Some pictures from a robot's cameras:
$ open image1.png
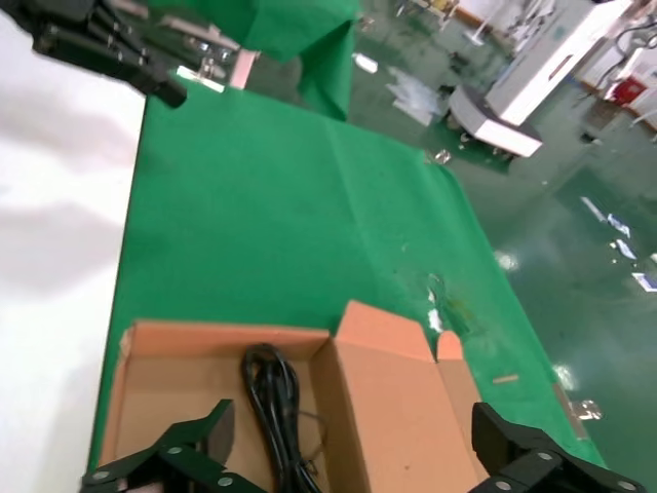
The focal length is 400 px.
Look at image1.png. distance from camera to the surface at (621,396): 1.921 meters
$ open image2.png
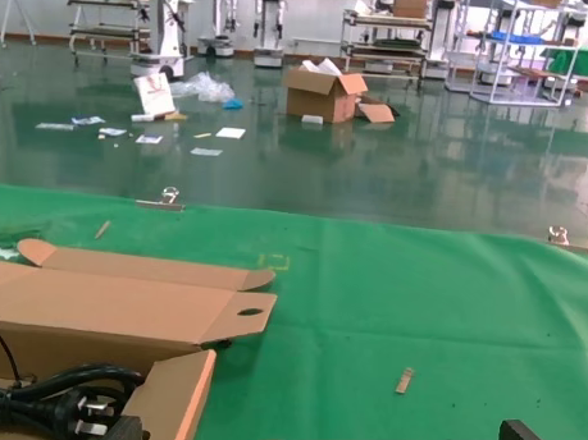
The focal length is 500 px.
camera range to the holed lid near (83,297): 0.481 meters
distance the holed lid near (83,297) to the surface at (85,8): 5.922 meters
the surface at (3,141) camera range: 3.202 meters
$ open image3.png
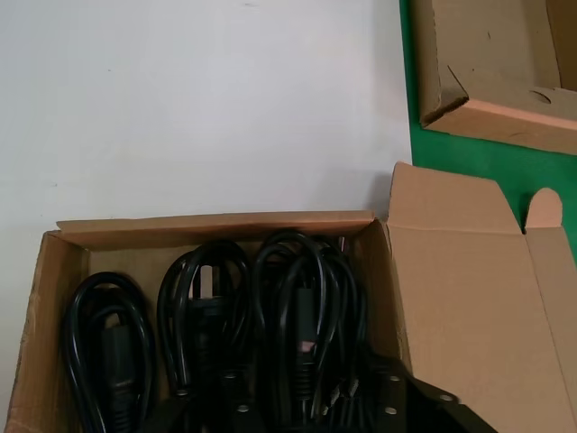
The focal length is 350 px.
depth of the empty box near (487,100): 0.266 meters
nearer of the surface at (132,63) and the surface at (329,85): The surface at (132,63)
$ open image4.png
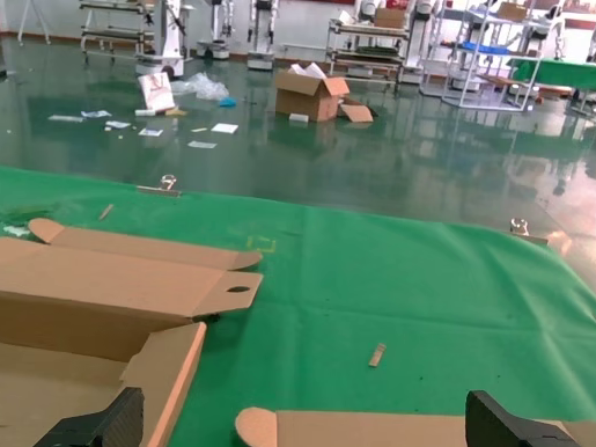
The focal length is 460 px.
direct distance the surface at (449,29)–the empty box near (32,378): 5.811 meters
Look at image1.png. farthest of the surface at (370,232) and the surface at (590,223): The surface at (590,223)
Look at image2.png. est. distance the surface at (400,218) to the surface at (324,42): 3.695 meters
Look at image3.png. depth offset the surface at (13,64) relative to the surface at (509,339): -0.039 meters
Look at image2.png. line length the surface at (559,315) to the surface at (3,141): 3.480 meters
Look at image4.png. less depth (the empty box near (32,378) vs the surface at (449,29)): The empty box near (32,378)
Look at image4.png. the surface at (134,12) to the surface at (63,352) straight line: 5.702 meters
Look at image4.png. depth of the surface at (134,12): 5.171 meters
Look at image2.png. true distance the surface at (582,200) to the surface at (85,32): 5.116 meters
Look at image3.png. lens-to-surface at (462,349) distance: 0.236 meters
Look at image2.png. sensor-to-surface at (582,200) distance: 2.941 meters
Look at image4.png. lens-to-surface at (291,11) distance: 5.501 meters
